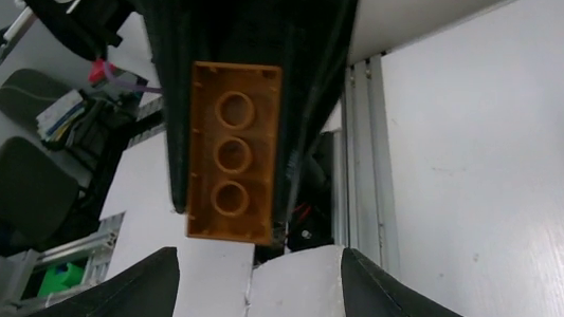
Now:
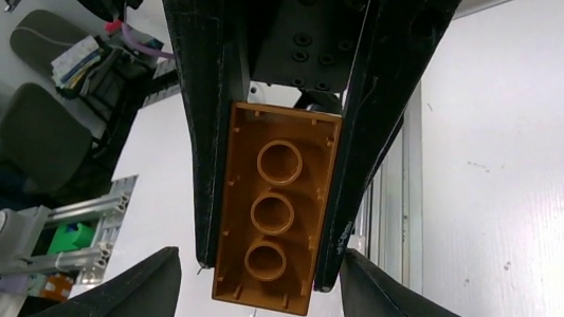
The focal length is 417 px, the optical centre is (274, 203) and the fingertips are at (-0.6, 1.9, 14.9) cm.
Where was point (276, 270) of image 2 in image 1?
[240, 205]
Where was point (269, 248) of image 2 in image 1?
[232, 186]
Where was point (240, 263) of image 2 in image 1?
[209, 203]
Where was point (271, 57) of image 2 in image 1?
[230, 47]
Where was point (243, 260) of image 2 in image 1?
[211, 199]
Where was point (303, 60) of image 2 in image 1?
[254, 45]
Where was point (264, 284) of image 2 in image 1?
[234, 223]
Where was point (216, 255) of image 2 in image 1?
[187, 194]
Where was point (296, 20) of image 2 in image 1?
[247, 15]
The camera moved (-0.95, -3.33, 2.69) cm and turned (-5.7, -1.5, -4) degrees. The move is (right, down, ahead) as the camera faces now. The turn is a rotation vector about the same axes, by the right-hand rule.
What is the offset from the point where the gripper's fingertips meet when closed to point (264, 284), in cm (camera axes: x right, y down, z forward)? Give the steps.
Match in image 1: (234, 223)
Lens distortion: small
With the camera's turn undone = (234, 223) rotated by (5.7, 1.5, 4) degrees = (245, 179)
Parallax in y = 179 - 284 = -105 px
Pixels from centre = 179 - 203 = -24 px
Depth = (focal length * move down - pixels from centre * move ahead) / parallax = (417 * (-3.33) - (-24) * 2.69) / (-105) = (-1388.61 - (-64.56)) / (-105) = -1324.05 / (-105) = 12.6 cm
Right of the camera = (x - centre x) * depth / focal length = (264 - 274) * 12.6 / 417 = -0.3 cm
Down from the camera = (y - centre y) * depth / focal length = (284 - 203) * 12.6 / 417 = 2.4 cm
Offset = (right, down, depth) - fingertips = (-0.3, 2.4, 12.6) - (-0.6, 1.9, 14.9) = (0.3, 0.5, -2.3) cm
Between the fingers? maybe
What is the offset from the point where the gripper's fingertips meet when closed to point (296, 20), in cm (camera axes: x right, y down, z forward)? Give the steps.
Match in image 1: (247, 15)
Lens distortion: small
With the camera's turn undone = (247, 15) rotated by (5.7, 1.5, 4) degrees = (272, -38)
Parallax in y = -38 - 20 = -58 px
Pixels from centre = -38 - 203 = -241 px
Depth = (focal length * move down - pixels from centre * move ahead) / parallax = (417 * (-3.33) - (-241) * 2.69) / (-58) = (-1388.61 - (-648.29)) / (-58) = -740.32 / (-58) = 12.8 cm
Right of the camera = (x - centre x) * depth / focal length = (296 - 274) * 12.8 / 417 = 0.7 cm
Down from the camera = (y - centre y) * depth / focal length = (20 - 203) * 12.8 / 417 = -5.6 cm
Offset = (right, down, depth) - fingertips = (0.7, -5.6, 12.8) - (-0.6, 1.9, 14.9) = (1.3, -7.5, -2.1) cm
Between the fingers? no
